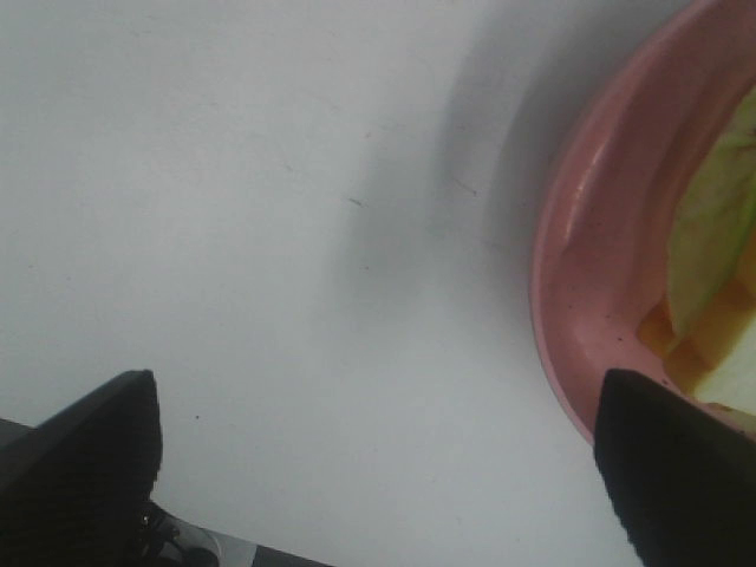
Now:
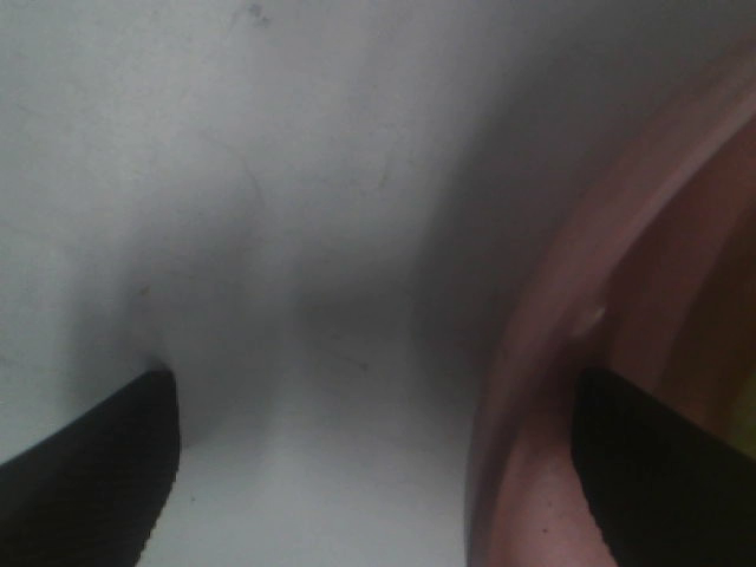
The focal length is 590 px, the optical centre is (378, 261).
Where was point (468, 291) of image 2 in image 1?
[534, 150]
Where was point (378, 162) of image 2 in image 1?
[494, 74]
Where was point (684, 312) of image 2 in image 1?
[650, 165]
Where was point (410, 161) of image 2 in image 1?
[510, 74]
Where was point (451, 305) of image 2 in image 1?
[524, 158]
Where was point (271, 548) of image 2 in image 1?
[407, 305]
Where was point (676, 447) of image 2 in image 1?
on the gripper
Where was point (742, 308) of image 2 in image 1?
[681, 163]
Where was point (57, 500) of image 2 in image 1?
on the gripper
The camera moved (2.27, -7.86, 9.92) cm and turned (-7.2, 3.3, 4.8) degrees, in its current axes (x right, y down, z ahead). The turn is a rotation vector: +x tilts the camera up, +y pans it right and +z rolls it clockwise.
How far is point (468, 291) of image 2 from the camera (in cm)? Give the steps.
Match in image 1: (534, 150)
Lens distortion: small
Without the rotation = (534, 150) rotated by (7.2, -3.3, -4.8) degrees = (490, 61)
Parallax in y = 61 - 291 = -230 px
Pixels from centre = 61 - 261 = -200 px
Depth = (focal length * move down - pixels from centre * move ahead) / parallax = (590 * (-7.86) - (-200) * 9.92) / (-230) = (-4637.4 - (-1984)) / (-230) = -2653.4 / (-230) = 11.5 cm
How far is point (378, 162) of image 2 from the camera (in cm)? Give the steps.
Match in image 1: (494, 74)
Lens distortion: small
Without the rotation = (494, 74) rotated by (7.2, -3.3, -4.8) degrees = (444, -17)
Parallax in y = -17 - 162 = -179 px
Pixels from centre = -17 - 261 = -278 px
Depth = (focal length * move down - pixels from centre * move ahead) / parallax = (590 * (-7.86) - (-278) * 9.92) / (-179) = (-4637.4 - (-2757.76)) / (-179) = -1879.64 / (-179) = 10.5 cm
